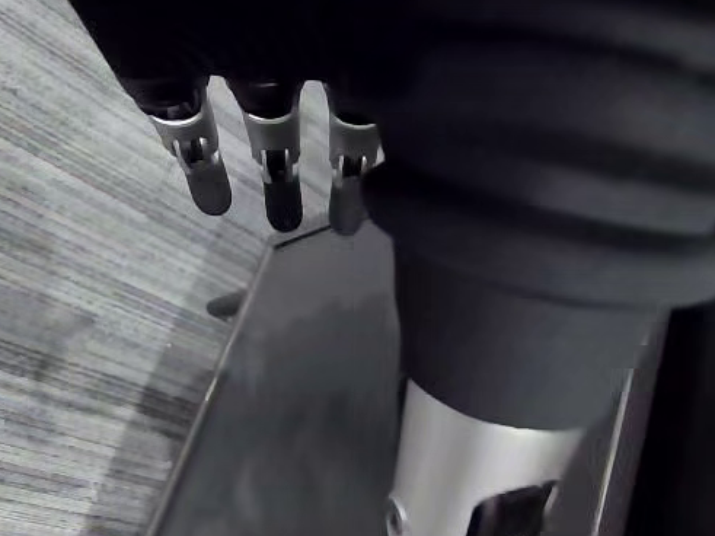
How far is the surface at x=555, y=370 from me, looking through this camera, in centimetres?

5.9 centimetres

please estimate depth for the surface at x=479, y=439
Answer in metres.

0.067 metres

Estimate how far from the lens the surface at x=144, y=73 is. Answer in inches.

3.5 inches

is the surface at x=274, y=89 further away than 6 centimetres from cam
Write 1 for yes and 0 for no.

1

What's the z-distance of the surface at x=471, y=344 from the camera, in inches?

2.4 inches

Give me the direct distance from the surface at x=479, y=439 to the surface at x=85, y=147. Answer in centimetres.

61.7 centimetres

